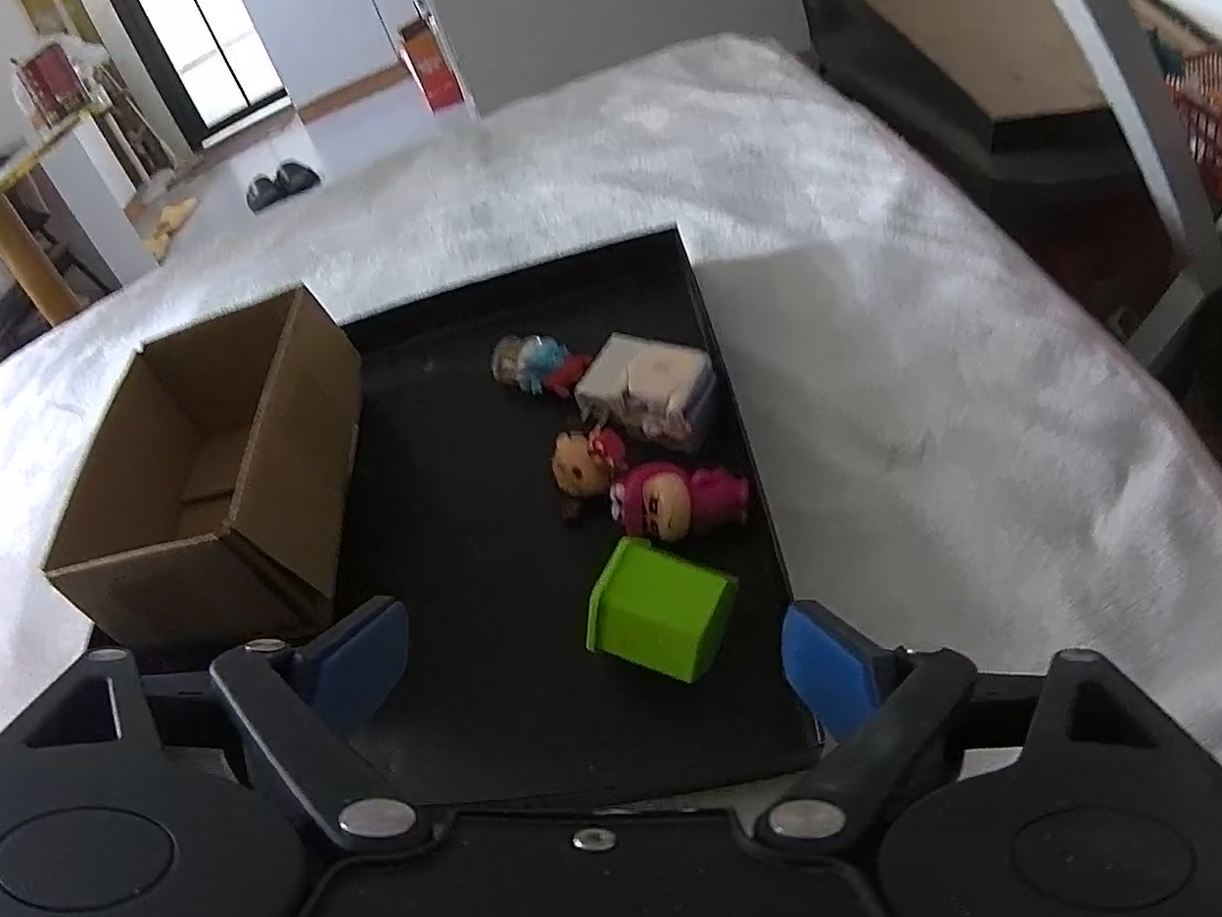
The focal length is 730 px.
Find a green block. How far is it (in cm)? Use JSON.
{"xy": [659, 611], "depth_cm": 28.2}
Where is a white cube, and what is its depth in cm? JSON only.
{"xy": [649, 386], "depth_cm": 37.0}
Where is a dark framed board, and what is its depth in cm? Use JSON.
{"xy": [967, 43], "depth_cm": 58.3}
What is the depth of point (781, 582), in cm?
30.0
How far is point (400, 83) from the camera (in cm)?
264.3
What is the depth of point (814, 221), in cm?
49.1
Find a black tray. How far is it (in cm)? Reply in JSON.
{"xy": [478, 553], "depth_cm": 37.7}
